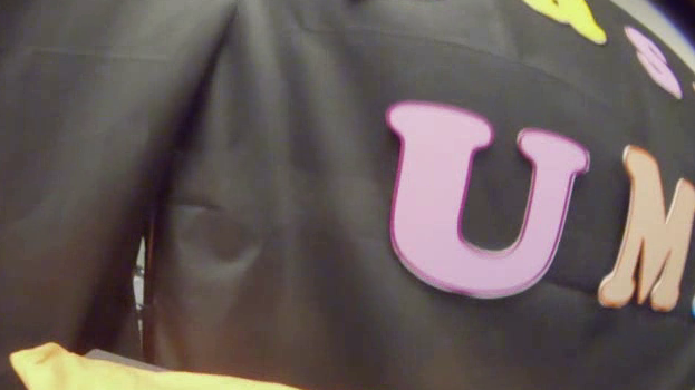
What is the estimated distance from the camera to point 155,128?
460 millimetres

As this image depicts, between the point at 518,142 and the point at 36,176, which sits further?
the point at 518,142

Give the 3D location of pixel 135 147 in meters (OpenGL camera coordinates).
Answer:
(-0.277, 0.089, -0.438)

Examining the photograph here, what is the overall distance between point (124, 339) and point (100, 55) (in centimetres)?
51.5

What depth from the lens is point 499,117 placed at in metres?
0.505

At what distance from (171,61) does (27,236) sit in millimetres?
343

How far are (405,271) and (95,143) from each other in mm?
467

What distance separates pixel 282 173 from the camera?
20.63 inches

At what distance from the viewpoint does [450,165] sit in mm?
503

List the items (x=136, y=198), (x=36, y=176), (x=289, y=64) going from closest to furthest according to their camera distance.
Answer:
(x=36, y=176)
(x=136, y=198)
(x=289, y=64)

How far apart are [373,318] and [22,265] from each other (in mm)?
490

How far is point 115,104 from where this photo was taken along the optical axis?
1.332 ft

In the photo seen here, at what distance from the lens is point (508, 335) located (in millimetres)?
501

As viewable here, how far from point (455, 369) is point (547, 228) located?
0.285 meters

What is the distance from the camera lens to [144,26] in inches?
16.67

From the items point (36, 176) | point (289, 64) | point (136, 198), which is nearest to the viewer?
point (36, 176)

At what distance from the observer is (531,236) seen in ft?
1.640

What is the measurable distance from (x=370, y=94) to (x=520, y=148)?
0.236m

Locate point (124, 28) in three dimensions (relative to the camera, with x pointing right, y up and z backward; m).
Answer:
(-0.275, 0.298, -0.400)

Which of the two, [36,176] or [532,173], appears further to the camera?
[532,173]

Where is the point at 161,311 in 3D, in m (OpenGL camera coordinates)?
(-0.304, -0.214, -0.513)

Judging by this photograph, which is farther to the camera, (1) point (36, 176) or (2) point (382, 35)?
(2) point (382, 35)

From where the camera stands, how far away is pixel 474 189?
1.659 ft
